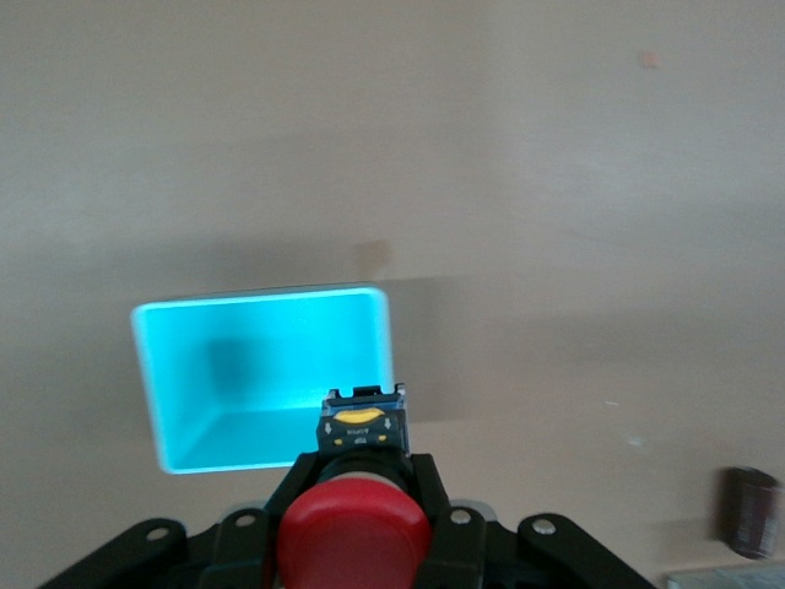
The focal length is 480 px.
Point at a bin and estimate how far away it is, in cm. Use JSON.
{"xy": [244, 369], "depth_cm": 35.4}
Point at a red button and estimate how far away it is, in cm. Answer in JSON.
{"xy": [353, 533], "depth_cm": 11.4}
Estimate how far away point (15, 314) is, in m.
0.346
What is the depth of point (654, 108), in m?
0.324
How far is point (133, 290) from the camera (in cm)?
34.3
